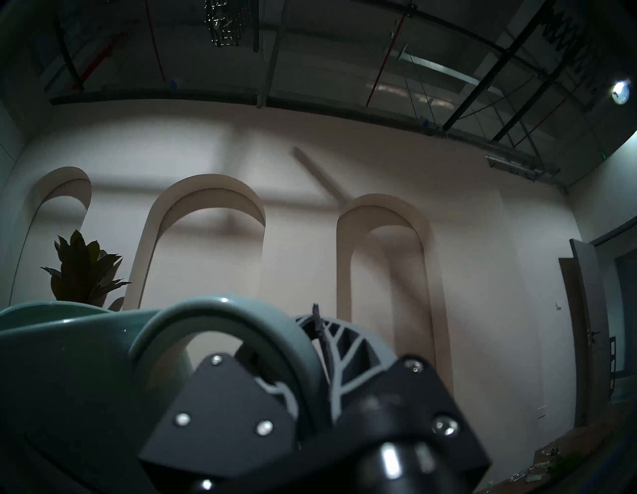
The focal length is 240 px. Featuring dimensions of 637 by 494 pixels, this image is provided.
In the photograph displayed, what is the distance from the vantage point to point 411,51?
2.910 m

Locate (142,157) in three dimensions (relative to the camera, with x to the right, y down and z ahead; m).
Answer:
(-1.349, -0.685, 1.717)

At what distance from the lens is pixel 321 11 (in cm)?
247.8

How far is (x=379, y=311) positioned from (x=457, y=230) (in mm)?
954

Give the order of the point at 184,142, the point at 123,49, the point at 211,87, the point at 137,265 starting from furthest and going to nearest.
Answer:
the point at 123,49
the point at 211,87
the point at 184,142
the point at 137,265

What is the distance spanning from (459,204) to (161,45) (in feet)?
14.174

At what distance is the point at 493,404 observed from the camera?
4.670 feet

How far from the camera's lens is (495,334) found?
162.8cm

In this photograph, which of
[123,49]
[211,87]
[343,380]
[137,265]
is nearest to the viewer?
[343,380]

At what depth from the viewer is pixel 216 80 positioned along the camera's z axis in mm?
2891

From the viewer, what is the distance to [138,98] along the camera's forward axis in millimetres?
1977

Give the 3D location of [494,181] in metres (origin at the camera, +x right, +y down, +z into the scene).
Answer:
(1.849, -0.667, 2.281)

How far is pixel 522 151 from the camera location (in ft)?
9.936

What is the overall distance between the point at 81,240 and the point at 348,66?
138.78 inches

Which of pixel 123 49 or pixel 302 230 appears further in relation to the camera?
pixel 123 49

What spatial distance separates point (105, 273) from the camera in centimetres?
121.9

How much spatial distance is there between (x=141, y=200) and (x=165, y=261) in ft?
1.541

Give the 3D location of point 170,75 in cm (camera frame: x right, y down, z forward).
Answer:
(-205.0, -241.4, 295.6)

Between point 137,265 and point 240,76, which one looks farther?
point 240,76

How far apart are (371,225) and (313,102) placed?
4.273ft

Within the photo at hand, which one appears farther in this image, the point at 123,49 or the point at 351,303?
the point at 123,49

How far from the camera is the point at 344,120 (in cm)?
220.6

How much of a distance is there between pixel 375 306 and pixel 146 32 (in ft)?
15.095
